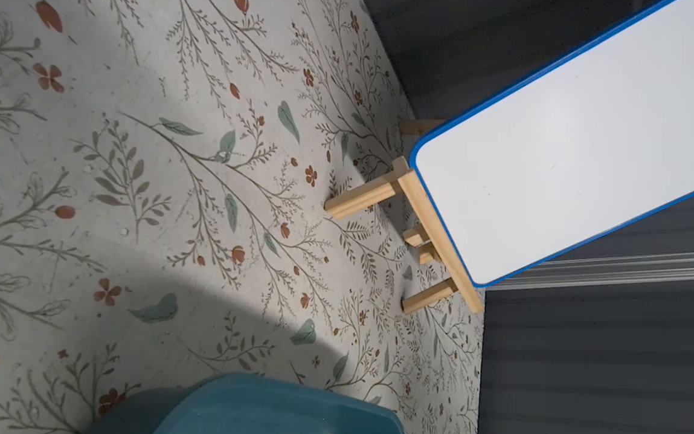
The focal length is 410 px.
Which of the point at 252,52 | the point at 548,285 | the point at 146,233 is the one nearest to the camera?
the point at 146,233

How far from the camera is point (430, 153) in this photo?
0.330 metres

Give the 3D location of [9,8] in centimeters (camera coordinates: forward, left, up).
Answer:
(18.0, 13.9, 7.9)

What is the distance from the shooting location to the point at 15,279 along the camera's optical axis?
0.163 m

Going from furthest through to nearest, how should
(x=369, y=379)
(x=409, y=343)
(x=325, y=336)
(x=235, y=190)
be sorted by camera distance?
(x=409, y=343) → (x=369, y=379) → (x=325, y=336) → (x=235, y=190)

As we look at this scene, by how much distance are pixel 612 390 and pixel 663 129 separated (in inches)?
21.36

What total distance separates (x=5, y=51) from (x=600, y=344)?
889 mm

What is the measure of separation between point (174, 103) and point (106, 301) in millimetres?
112

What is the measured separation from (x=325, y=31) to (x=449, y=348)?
1.468 ft

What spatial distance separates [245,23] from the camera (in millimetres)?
307

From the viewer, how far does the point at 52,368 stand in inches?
6.60

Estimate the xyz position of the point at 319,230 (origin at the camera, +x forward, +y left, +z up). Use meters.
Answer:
(0.353, 0.023, -0.013)

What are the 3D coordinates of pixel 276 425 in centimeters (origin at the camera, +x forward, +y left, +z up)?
(27.0, 4.9, -13.7)

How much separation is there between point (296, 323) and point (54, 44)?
21.1 cm

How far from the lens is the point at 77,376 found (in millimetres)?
175

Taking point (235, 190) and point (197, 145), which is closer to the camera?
point (197, 145)

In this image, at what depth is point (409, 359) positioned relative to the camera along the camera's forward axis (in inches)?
18.97

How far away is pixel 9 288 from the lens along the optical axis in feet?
0.528

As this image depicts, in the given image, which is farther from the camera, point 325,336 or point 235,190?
point 325,336

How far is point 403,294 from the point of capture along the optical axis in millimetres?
487

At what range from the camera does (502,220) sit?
1.264 feet

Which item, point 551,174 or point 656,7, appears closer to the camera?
point 656,7

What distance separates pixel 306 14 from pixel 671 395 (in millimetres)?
780
